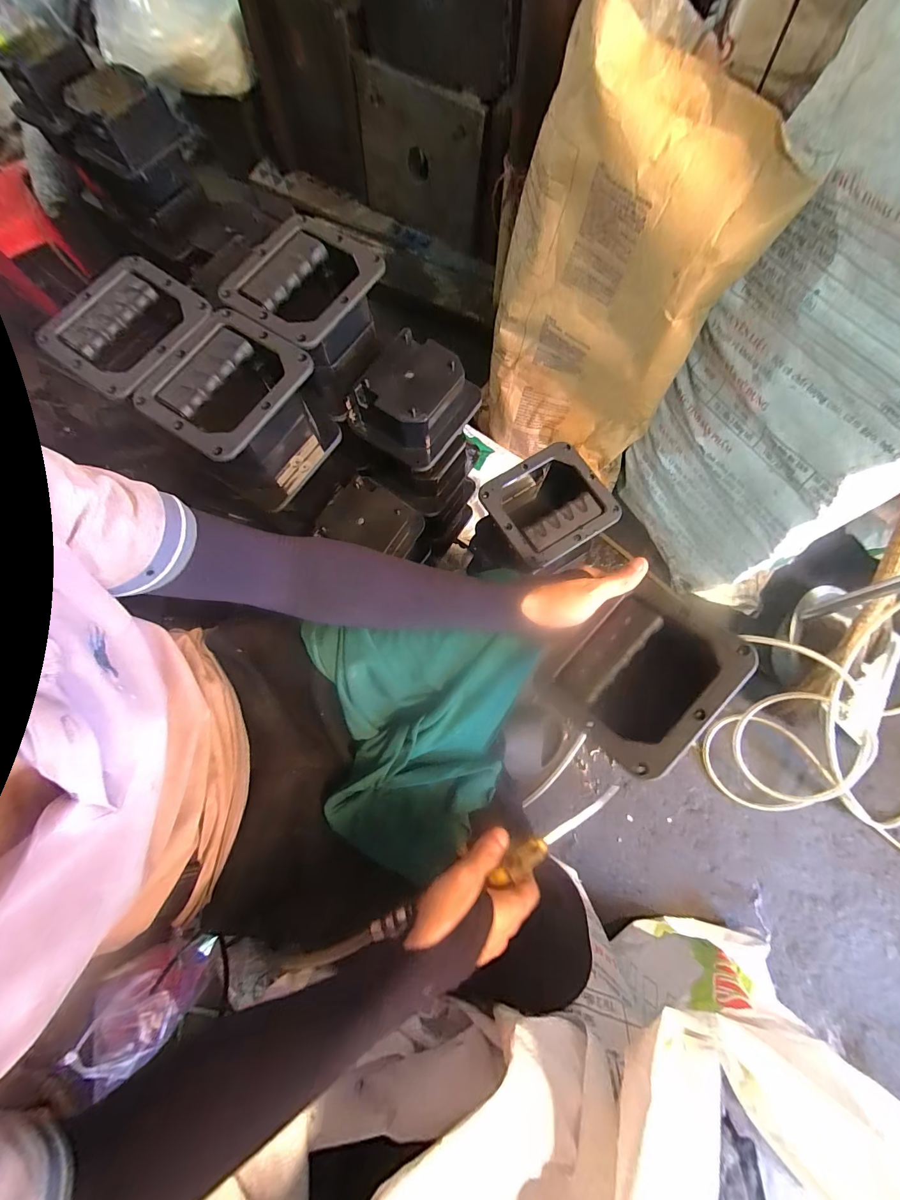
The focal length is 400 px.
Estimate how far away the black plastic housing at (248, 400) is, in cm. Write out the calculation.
Edges: (176, 345), (321, 468)
Physical span ≈ 22.3 cm
Apparent span = √((321 − 176)² + (468 − 345)²) = 190 px
Depth = focal length × physical span ÷ apparent span = 400 × 22.3 ÷ 190 = 46.9 cm
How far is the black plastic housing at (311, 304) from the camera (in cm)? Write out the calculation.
Edges: (218, 289), (342, 419)
Physical span ≈ 21.8 cm
Apparent span = √((342 − 218)² + (419 − 289)²) = 180 px
Depth = focal length × physical span ÷ apparent span = 400 × 21.8 ÷ 180 = 48.4 cm
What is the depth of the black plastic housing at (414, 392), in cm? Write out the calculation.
Edges: (448, 348), (375, 449)
Physical span ≈ 16.1 cm
Apparent span = √((448 − 375)² + (449 − 348)²) = 125 px
Depth = focal length × physical span ÷ apparent span = 400 × 16.1 ÷ 125 = 51.5 cm
